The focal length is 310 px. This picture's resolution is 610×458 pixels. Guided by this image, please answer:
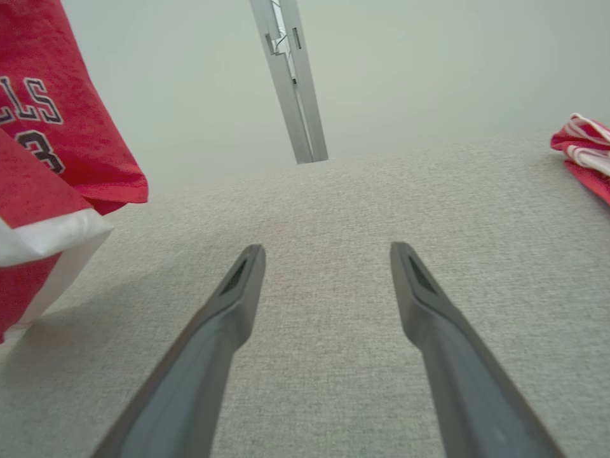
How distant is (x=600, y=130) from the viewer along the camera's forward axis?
0.709 ft

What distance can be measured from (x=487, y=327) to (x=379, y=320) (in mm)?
57

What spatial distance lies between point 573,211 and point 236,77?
610mm

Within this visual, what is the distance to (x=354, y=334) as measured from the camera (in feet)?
0.587

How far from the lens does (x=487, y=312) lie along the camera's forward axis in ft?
0.557

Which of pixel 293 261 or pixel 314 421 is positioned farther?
pixel 293 261

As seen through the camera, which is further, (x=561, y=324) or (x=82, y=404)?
(x=82, y=404)

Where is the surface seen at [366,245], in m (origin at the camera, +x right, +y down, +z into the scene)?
(0.047, 0.013, 0.234)

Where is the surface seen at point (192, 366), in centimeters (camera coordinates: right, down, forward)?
(-2.4, 2.9, 6.7)

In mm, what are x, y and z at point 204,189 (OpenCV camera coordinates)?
(-129, -51, 411)

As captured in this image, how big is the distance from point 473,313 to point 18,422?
28.4 centimetres

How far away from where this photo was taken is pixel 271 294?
0.718 feet

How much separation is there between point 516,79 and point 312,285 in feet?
1.982

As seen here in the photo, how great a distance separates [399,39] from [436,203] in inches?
17.26

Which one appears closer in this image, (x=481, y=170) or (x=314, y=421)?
(x=314, y=421)

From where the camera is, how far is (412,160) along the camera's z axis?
1.107ft

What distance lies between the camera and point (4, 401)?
0.207m

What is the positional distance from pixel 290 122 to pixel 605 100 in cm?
60.9

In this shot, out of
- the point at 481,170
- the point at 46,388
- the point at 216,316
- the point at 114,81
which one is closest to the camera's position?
the point at 216,316

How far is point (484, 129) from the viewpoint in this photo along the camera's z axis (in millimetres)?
618

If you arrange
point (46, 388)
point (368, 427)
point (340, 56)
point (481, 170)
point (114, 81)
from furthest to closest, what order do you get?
point (114, 81)
point (340, 56)
point (481, 170)
point (46, 388)
point (368, 427)

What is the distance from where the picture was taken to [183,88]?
26.19 inches

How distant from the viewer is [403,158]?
0.346m
